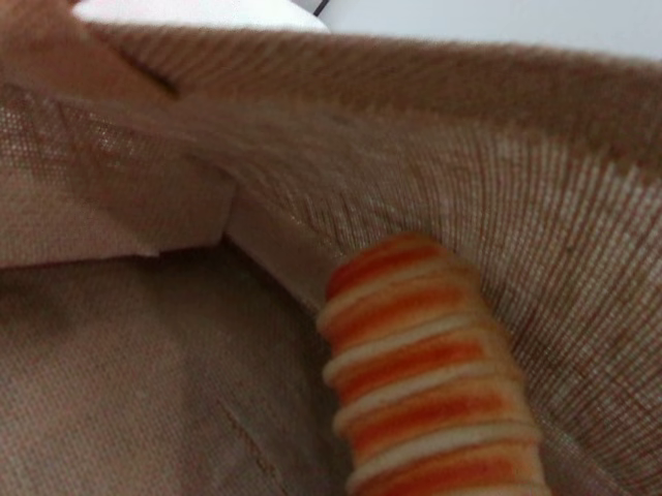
[INFO] pixel (469,16) depth estimate: 0.562 metres.
[INFO] pixel (395,26) camera depth: 0.645 metres.
[INFO] lens-to-pixel (519,29) distance: 0.512 metres.
[INFO] pixel (637,38) distance from viewpoint: 0.428 metres.
[INFO] pixel (519,29) ↔ pixel (469,16) distance: 0.066 metres.
